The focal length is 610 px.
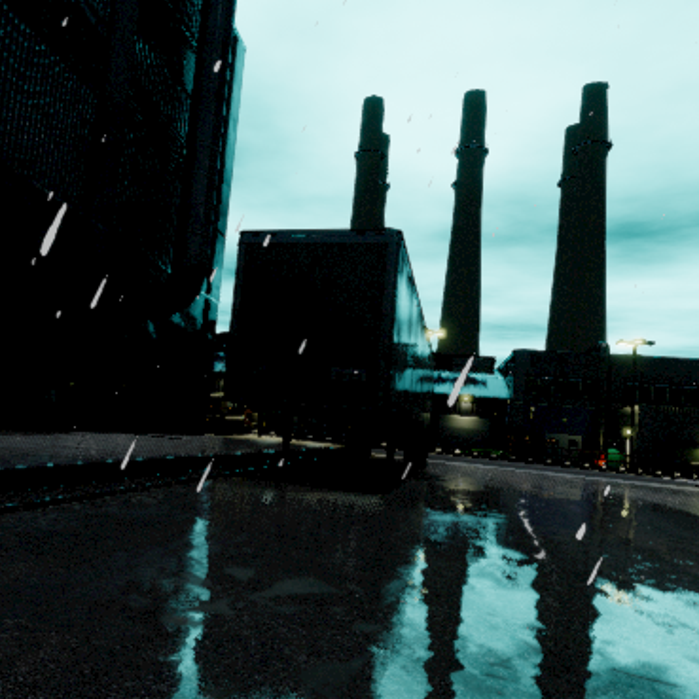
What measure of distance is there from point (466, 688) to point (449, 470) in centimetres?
1830

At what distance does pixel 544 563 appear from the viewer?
504cm

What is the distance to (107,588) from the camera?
2.75m

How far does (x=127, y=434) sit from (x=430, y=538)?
37.3 ft

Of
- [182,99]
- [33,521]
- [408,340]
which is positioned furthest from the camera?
[182,99]

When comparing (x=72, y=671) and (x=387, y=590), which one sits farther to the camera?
(x=387, y=590)

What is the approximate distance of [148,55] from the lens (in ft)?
53.1

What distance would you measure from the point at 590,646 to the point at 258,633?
156cm

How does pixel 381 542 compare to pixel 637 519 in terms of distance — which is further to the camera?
pixel 637 519

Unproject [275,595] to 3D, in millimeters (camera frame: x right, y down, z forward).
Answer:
(-395, 1267, 3045)

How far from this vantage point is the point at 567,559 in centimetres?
536

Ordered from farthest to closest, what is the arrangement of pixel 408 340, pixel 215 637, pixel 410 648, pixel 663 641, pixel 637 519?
pixel 408 340
pixel 637 519
pixel 663 641
pixel 410 648
pixel 215 637

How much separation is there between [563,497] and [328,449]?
953 cm

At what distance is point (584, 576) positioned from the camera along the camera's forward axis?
470 centimetres

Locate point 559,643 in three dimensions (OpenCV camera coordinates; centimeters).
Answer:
(93, 136, 296)

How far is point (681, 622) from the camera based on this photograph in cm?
370

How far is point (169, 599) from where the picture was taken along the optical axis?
2.72m

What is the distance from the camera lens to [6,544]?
3.29 meters

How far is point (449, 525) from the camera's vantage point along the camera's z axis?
6631 millimetres

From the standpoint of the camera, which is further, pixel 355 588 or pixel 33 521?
pixel 33 521

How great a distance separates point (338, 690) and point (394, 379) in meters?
8.20

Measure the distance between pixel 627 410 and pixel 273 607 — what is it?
5599 cm

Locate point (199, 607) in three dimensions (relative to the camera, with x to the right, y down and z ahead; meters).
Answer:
(-0.70, 1.19, 2.68)
